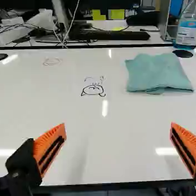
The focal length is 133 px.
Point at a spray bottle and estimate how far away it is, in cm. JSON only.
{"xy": [190, 23], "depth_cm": 56.6}
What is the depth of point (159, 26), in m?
0.861
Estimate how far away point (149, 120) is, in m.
0.304
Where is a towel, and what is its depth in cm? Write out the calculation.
Location: (156, 73)
Opposite edges: (128, 73), (184, 72)
Apparent size = sqrt((184 - 128)^2 + (73 - 72)^2) = 56 px
Actual size ≈ 18.6 cm
Depth = focal length * actual size / apparent size = 133 * 18.6 / 56 = 44.2 cm
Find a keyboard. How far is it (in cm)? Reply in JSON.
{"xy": [114, 35], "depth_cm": 72.5}
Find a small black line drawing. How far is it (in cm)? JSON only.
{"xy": [93, 89], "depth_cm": 39.3}
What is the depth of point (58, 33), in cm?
71.1
